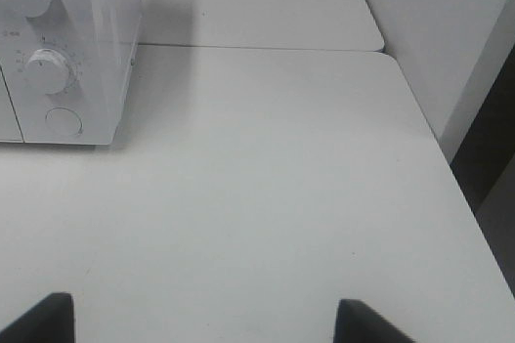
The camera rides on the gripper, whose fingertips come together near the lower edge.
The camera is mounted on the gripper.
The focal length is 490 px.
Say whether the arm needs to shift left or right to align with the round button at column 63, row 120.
left
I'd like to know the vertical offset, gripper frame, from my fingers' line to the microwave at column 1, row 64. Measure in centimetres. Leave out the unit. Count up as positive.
+3.3
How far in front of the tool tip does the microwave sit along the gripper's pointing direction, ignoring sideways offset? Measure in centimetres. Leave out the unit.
34.6
